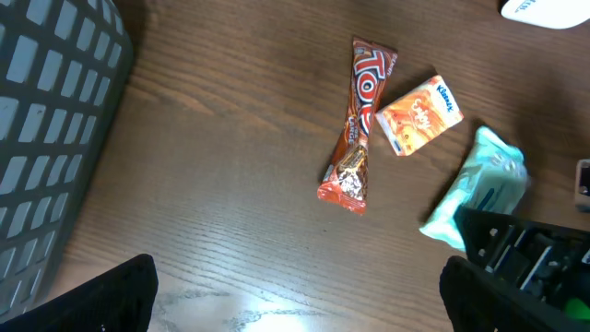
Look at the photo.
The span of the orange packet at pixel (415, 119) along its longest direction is 8 centimetres.
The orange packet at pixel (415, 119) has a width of 5 centimetres.
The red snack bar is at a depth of 30 centimetres.
